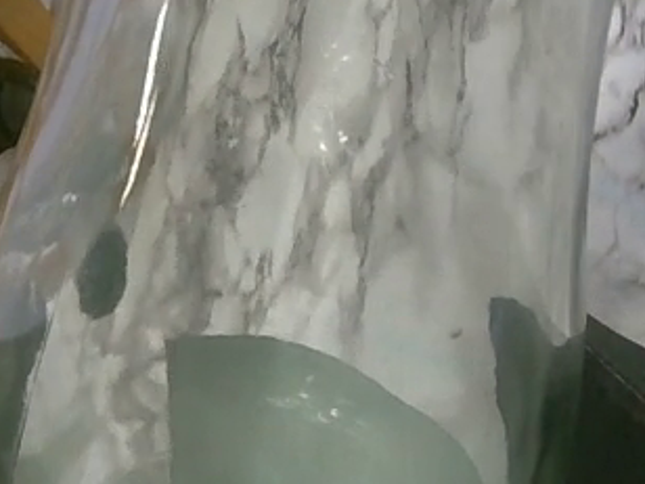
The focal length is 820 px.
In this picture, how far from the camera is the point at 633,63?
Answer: 22.1cm
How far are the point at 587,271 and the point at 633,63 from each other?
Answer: 6.0cm
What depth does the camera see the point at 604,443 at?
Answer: 9.7cm
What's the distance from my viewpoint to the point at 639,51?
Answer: 21.9cm
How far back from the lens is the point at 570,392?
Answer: 10.8cm
